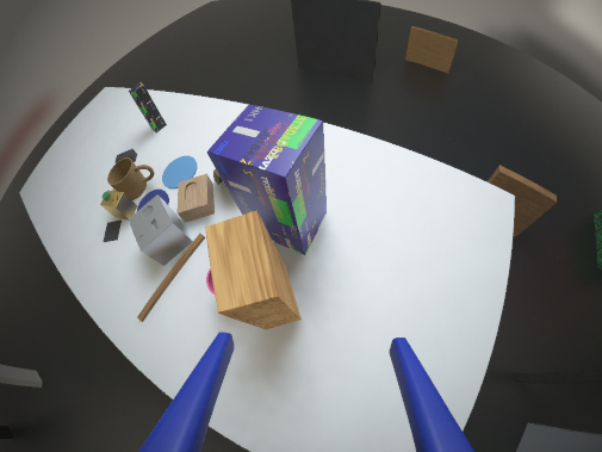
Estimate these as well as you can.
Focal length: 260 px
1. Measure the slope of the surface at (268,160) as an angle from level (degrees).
About 0°.
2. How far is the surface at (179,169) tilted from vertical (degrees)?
About 90°.
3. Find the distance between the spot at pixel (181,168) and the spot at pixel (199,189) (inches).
About 4.9 inches.
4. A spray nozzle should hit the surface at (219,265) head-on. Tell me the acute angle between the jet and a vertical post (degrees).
About 0°.
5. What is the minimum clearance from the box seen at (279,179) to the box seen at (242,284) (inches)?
About 1.2 inches.
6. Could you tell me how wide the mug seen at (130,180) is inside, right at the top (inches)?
About 2.8 inches.
